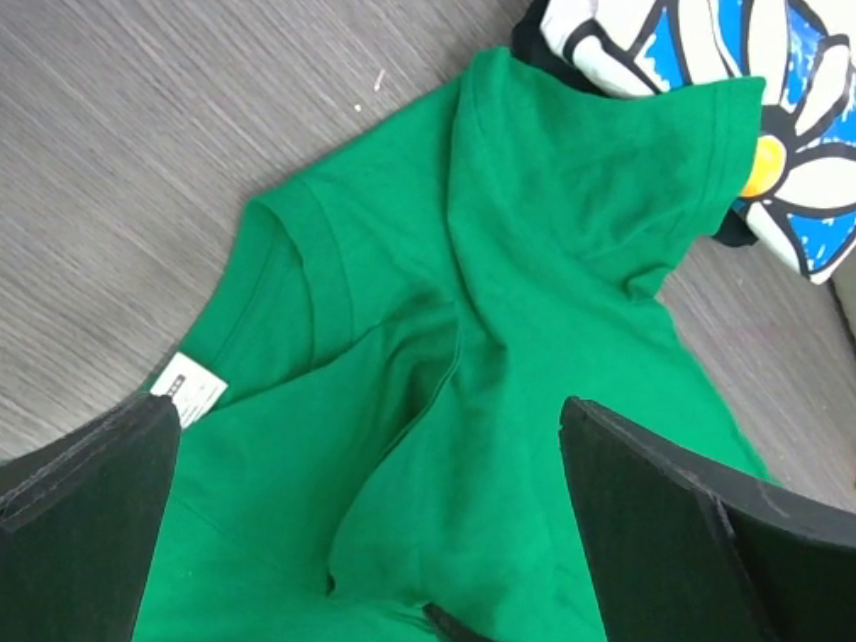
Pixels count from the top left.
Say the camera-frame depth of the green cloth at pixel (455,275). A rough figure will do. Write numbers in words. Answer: Thirty-four centimetres.
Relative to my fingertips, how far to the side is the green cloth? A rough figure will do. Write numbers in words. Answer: Right by four centimetres.
